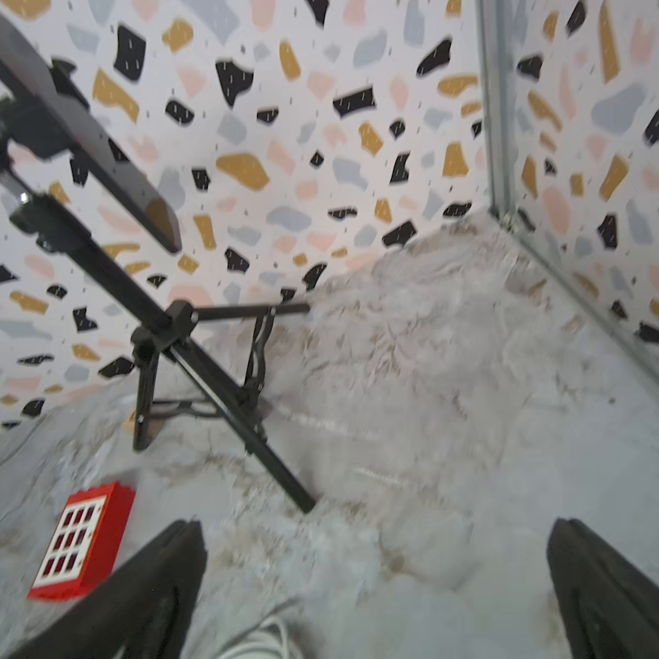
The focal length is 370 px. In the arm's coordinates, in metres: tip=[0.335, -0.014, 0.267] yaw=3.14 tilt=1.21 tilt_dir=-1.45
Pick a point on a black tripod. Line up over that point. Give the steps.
Black tripod: pixel (44, 117)
Spot straight below the gripper: (483, 634)
Error right in the picture ~ -0.181 m
Error up in the picture ~ 0.199 m
Picture right, in the arm's axes = (cos(yaw), sin(yaw)) = (cos(3.14), sin(3.14)) = (-1.000, 0.002)
Picture up, in the arm's axes = (-sin(yaw), cos(yaw)) = (-0.002, -1.000)
Move = error right * picture right + error up * picture up = -0.181 * (-1.000, 0.002) + 0.199 * (-0.002, -1.000) = (0.181, -0.199) m
New position = tip + move = (0.335, -0.014) + (0.181, -0.199) = (0.516, -0.213) m
Length of the move = sqrt(0.181**2 + (-0.199)**2) = 0.269 m
Already lined up (within 0.02 m)? 0.269 >= 0.02, so no
